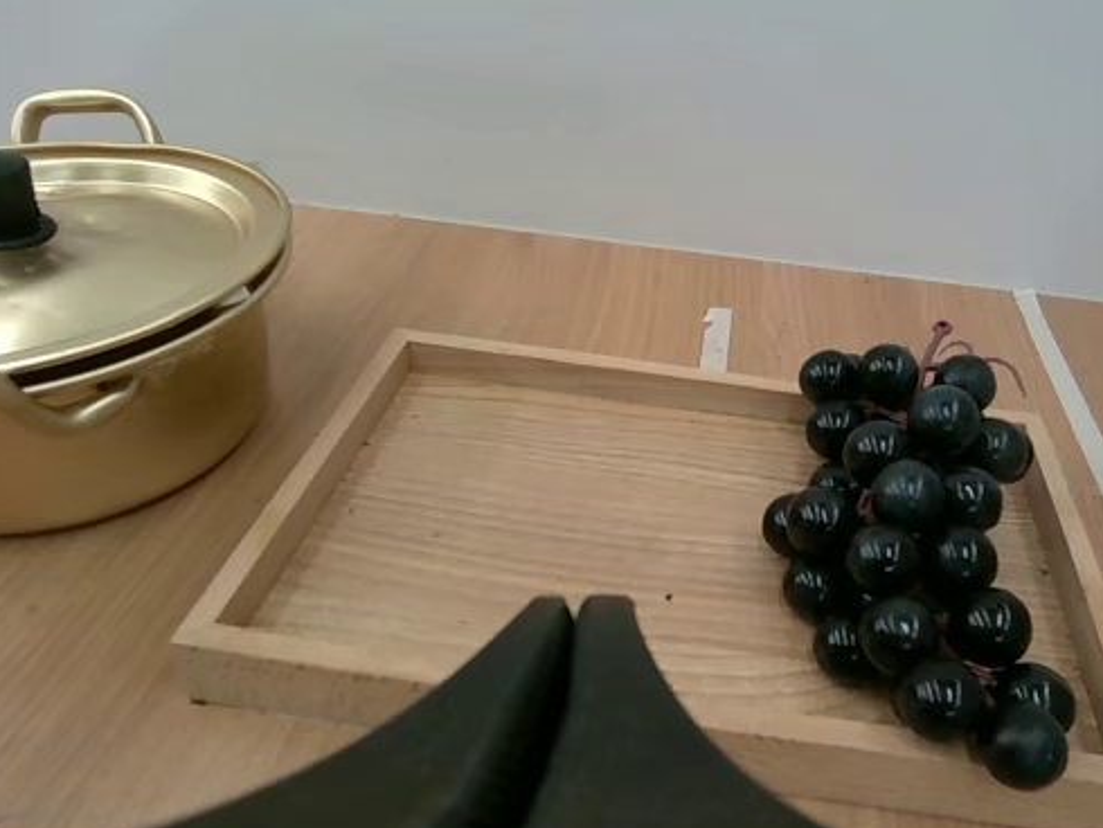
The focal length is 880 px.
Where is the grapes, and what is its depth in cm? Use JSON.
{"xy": [910, 547], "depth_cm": 23.9}
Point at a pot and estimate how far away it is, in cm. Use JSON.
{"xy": [88, 336], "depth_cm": 24.5}
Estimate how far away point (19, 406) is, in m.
0.228
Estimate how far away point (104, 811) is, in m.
0.214
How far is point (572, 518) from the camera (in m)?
0.298
